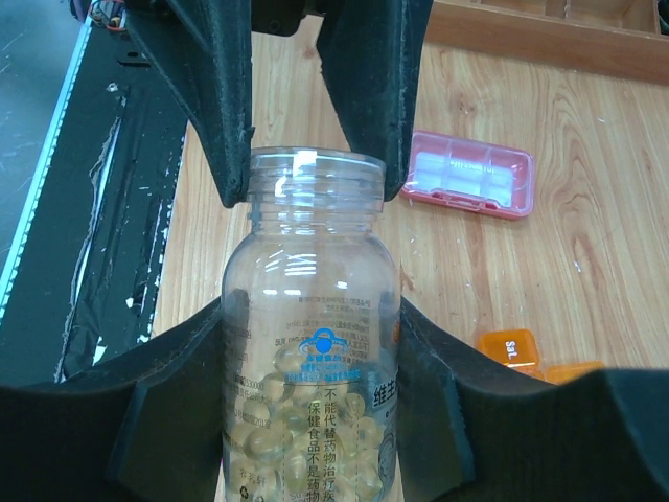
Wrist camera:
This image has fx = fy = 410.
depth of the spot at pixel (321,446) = 3.7 in
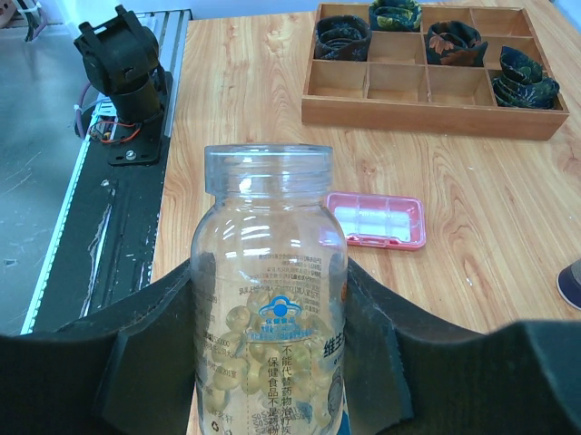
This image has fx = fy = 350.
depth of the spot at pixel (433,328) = 2.8 in
